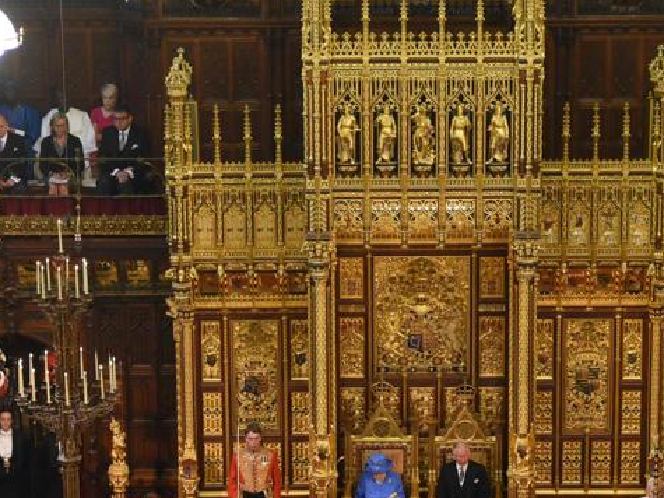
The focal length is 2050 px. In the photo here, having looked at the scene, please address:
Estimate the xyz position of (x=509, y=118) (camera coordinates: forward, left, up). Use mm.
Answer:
(19181, -1663, 1224)

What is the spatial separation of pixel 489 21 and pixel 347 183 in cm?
359

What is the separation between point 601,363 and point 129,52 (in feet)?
20.6

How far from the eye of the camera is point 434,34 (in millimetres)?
19238

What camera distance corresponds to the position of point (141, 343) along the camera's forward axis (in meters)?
21.3

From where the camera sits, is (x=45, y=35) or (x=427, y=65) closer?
(x=427, y=65)

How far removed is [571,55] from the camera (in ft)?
72.0

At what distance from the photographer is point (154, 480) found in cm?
2156

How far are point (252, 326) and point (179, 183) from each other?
161 centimetres

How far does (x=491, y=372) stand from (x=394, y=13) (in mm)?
4369

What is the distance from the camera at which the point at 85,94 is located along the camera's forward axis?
73.9 ft

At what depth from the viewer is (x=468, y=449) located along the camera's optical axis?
65.2ft

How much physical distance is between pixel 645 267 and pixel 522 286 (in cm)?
133

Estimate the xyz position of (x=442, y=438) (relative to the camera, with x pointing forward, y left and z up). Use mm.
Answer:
(19996, -1079, -1850)

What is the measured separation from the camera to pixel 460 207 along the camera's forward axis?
19.4 m

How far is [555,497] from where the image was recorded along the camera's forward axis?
20.3m

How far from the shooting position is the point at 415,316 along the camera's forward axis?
65.3 feet

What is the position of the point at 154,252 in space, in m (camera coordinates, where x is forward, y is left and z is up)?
(20.76, 1.78, -0.04)

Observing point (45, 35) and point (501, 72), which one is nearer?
point (501, 72)

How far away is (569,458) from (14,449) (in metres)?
5.74
